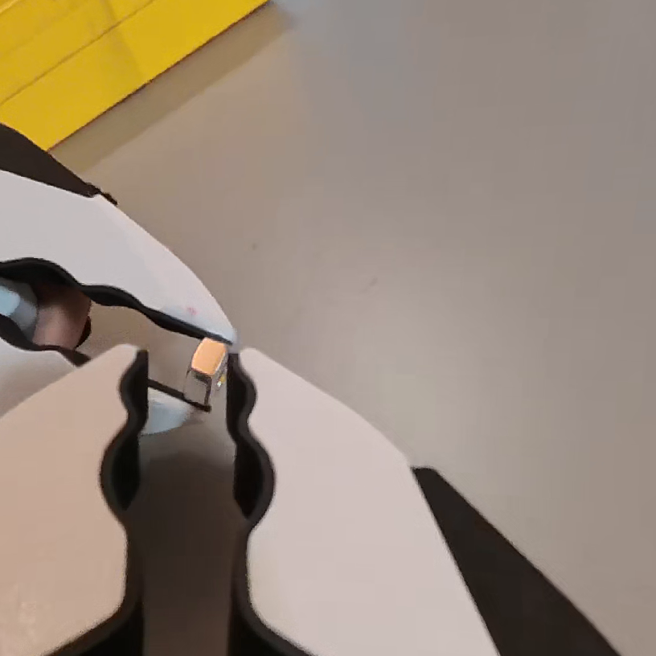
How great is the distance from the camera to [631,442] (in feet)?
0.631

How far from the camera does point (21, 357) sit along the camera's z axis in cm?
16.5

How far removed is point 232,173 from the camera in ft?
1.238

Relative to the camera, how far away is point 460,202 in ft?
0.961

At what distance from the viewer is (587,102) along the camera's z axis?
1.041ft

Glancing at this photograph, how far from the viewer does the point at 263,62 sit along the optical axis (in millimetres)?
483

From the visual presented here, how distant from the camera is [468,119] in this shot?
338 mm

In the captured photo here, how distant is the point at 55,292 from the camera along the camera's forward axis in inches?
8.61
